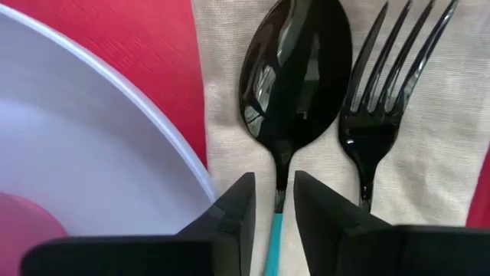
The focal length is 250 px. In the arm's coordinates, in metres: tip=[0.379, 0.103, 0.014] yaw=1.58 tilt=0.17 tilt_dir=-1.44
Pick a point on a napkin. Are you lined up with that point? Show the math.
Napkin: pixel (429, 176)
Going straight down, the gripper lands at: (274, 173)
Error right in the image: about 0.065 m
Error up in the image: about 0.004 m
Image right, in the arm's axes = (cos(yaw), sin(yaw)) = (cos(1.58), sin(1.58)) = (-0.009, 1.000)
Image up, in the arm's axes = (-sin(yaw), cos(yaw)) = (-1.000, -0.009)
Move = error right * image right + error up * image up = 0.065 * (-0.009, 1.000) + 0.004 * (-1.000, -0.009) = (-0.005, 0.065) m
Goal = tip + move = (0.379, 0.103) + (-0.005, 0.065) = (0.374, 0.168) m
Distance to move = sqrt((-0.005)^2 + 0.065^2) = 0.065 m
Lined up (within 0.02 m)? 0.065 >= 0.02, so no
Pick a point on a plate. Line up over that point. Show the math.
Plate: pixel (91, 153)
Going straight down, the gripper lands at: (274, 173)
Error right in the image: about -0.093 m
Error up in the image: about 0.003 m
Image right, in the arm's axes = (cos(yaw), sin(yaw)) = (cos(1.58), sin(1.58)) = (-0.009, 1.000)
Image up, in the arm's axes = (-sin(yaw), cos(yaw)) = (-1.000, -0.009)
Move = error right * image right + error up * image up = -0.093 * (-0.009, 1.000) + 0.003 * (-1.000, -0.009) = (-0.002, -0.093) m
Goal = tip + move = (0.379, 0.103) + (-0.002, -0.093) = (0.377, 0.010) m
Distance to move = sqrt((-0.002)^2 + (-0.093)^2) = 0.093 m
Lined up to begin with (within 0.02 m)? 0.093 >= 0.02, so no
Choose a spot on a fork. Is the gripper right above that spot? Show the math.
Fork: pixel (383, 91)
Going straight down, the gripper lands at: (274, 173)
Error right in the image: about 0.040 m
Error up in the image: about 0.039 m
Image right, in the arm's axes = (cos(yaw), sin(yaw)) = (cos(1.58), sin(1.58)) = (-0.009, 1.000)
Image up, in the arm's axes = (-sin(yaw), cos(yaw)) = (-1.000, -0.009)
Move = error right * image right + error up * image up = 0.040 * (-0.009, 1.000) + 0.039 * (-1.000, -0.009) = (-0.039, 0.040) m
Goal = tip + move = (0.379, 0.103) + (-0.039, 0.040) = (0.340, 0.143) m
Distance to move = sqrt((-0.039)^2 + 0.040^2) = 0.056 m
Lined up (within 0.02 m)? 0.056 >= 0.02, so no
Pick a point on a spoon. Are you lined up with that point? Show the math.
Spoon: pixel (295, 84)
Going straight down, the gripper lands at: (274, 173)
Error right in the image: about 0.006 m
Error up in the image: about 0.041 m
Image right, in the arm's axes = (cos(yaw), sin(yaw)) = (cos(1.58), sin(1.58)) = (-0.009, 1.000)
Image up, in the arm's axes = (-sin(yaw), cos(yaw)) = (-1.000, -0.009)
Move = error right * image right + error up * image up = 0.006 * (-0.009, 1.000) + 0.041 * (-1.000, -0.009) = (-0.041, 0.006) m
Goal = tip + move = (0.379, 0.103) + (-0.041, 0.006) = (0.338, 0.109) m
Distance to move = sqrt((-0.041)^2 + 0.006^2) = 0.041 m
Lined up (within 0.02 m)? 0.041 >= 0.02, so no
